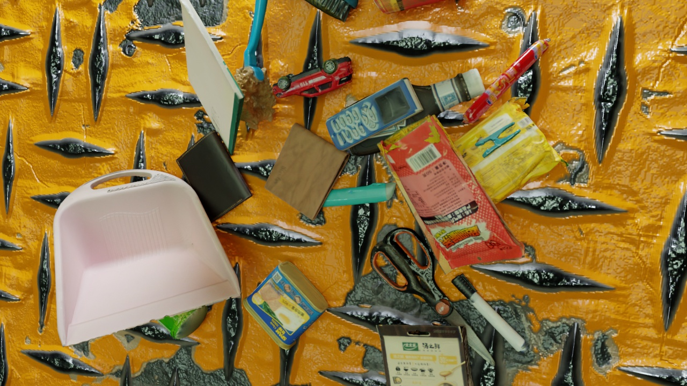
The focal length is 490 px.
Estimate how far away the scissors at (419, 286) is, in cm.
68.0
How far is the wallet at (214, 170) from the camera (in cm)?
78.4
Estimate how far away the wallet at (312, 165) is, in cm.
73.1
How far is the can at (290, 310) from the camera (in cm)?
73.7
